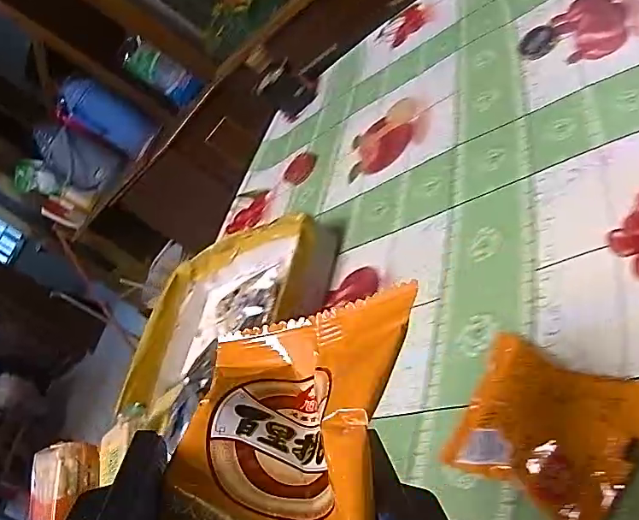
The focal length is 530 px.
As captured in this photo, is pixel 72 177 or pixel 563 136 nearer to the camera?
pixel 563 136

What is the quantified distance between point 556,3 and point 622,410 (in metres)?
0.336

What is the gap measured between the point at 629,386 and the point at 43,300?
407.1cm

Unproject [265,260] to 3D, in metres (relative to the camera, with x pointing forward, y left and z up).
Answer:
(0.453, 0.047, 0.000)

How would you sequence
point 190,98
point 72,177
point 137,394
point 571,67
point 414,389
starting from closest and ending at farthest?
point 414,389 < point 571,67 < point 137,394 < point 190,98 < point 72,177

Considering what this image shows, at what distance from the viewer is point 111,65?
1.536 m

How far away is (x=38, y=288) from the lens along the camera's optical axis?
11.788ft

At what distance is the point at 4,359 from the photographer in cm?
390.8

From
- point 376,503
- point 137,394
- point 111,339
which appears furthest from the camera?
point 111,339

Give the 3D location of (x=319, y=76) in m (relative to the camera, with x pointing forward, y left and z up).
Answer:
(0.683, -0.005, 0.248)

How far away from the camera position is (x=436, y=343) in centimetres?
27.6

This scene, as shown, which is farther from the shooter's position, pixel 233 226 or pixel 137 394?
pixel 233 226

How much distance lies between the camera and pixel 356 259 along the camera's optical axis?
37.9 cm

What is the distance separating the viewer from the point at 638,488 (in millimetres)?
154

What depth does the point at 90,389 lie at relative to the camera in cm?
327.9

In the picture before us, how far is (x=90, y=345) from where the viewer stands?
146.32 inches

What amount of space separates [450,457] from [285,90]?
533mm

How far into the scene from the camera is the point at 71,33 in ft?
4.798

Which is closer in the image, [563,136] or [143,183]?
[563,136]

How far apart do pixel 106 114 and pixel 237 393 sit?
5.737ft

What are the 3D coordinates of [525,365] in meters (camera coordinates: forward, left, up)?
(0.212, -0.090, -0.043)

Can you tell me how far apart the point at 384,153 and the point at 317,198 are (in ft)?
0.265

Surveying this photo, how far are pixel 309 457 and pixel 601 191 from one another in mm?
220
